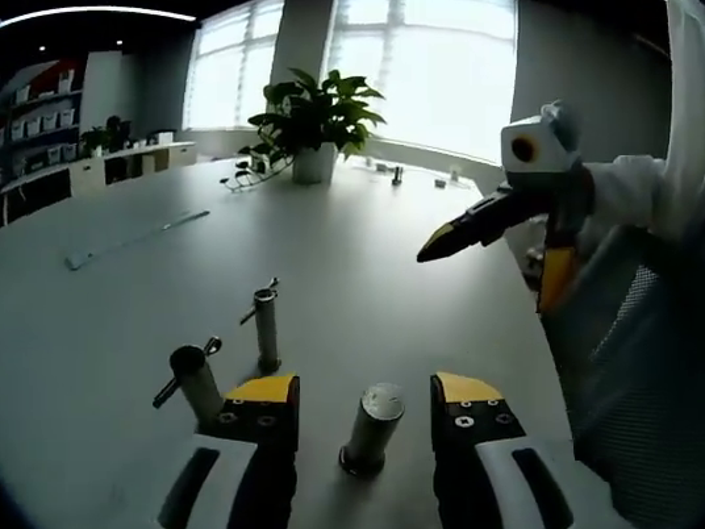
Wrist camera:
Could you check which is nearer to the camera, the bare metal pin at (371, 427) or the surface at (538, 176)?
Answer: Closer: the bare metal pin at (371, 427)
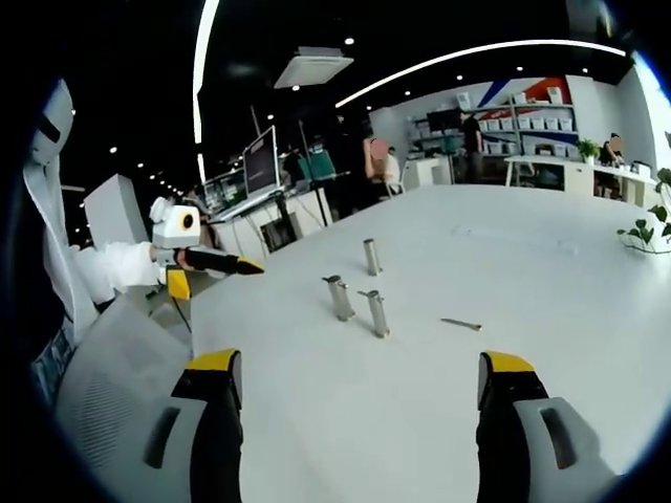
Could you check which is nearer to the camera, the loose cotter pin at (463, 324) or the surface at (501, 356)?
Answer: Closer: the surface at (501, 356)
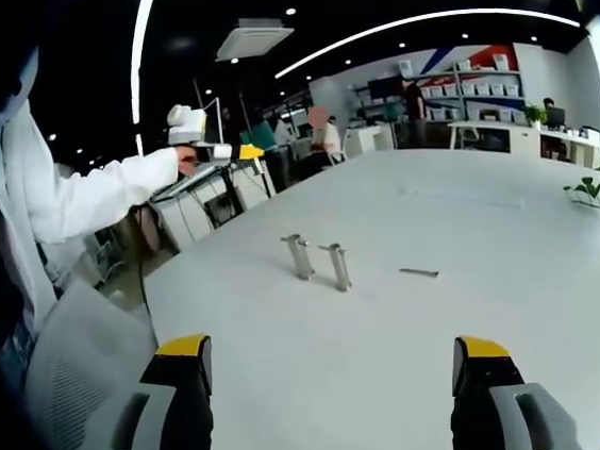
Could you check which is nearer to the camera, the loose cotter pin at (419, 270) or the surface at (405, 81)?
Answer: Closer: the loose cotter pin at (419, 270)
